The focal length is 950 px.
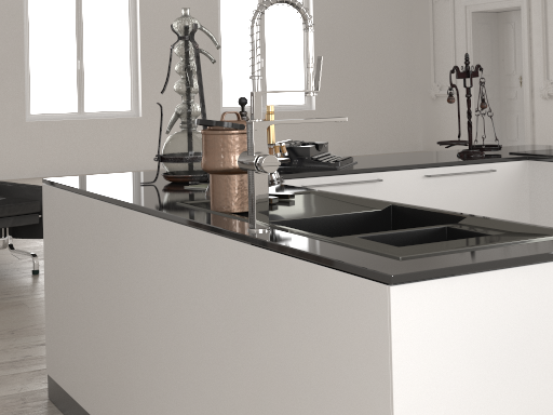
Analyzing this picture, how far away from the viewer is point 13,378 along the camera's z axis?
14.1 ft

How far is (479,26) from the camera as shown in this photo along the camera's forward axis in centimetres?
1590

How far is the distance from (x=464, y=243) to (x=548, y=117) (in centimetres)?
1303

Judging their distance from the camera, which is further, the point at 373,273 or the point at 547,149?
the point at 547,149

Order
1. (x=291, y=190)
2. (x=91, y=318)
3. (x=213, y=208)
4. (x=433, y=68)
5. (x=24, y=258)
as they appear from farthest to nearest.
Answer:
(x=433, y=68), (x=24, y=258), (x=91, y=318), (x=291, y=190), (x=213, y=208)

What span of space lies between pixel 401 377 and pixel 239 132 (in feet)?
3.39

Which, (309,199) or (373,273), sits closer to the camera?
(373,273)

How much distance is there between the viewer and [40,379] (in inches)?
168

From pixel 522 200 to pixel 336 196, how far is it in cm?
167

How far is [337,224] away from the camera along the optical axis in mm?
2674

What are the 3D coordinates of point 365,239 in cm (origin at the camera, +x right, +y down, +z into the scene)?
(20, 7, 222)

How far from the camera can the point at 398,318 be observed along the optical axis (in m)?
1.79

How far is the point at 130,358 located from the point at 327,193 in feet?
2.62

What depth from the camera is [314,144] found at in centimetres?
426

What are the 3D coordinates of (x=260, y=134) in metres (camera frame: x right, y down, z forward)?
(-0.04, -0.18, 2.32)

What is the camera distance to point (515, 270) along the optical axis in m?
1.91

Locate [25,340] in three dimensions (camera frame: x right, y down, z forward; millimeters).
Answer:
(-1250, 653, 4931)

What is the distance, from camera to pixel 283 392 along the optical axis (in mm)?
2180

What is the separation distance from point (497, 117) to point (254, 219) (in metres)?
14.5

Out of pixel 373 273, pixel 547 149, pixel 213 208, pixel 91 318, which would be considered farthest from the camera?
pixel 547 149

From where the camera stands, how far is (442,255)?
1.95 m

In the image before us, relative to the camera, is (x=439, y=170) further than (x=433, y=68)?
No

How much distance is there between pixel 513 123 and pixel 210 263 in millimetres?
14239
